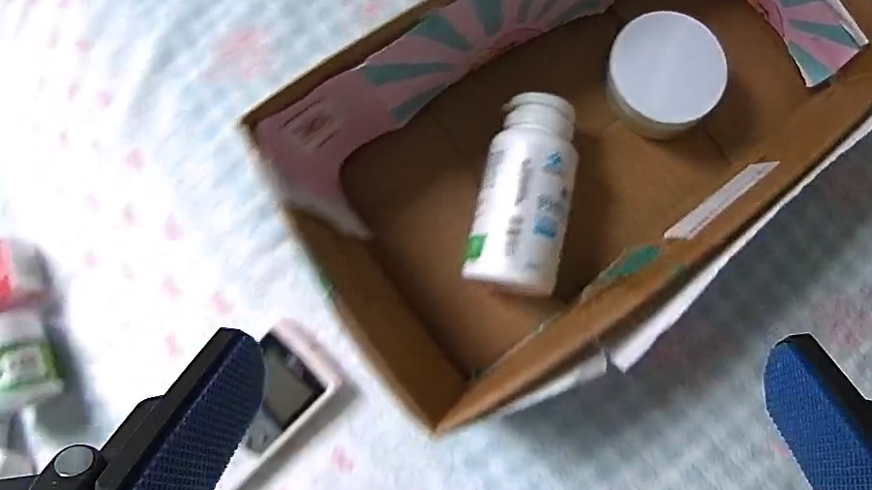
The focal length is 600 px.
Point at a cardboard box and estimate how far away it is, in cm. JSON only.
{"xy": [374, 148], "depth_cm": 35.8}
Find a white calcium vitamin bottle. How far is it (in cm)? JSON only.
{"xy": [529, 170], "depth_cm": 31.6}
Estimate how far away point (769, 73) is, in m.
0.375
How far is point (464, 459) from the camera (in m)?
0.323
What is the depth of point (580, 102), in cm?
37.4
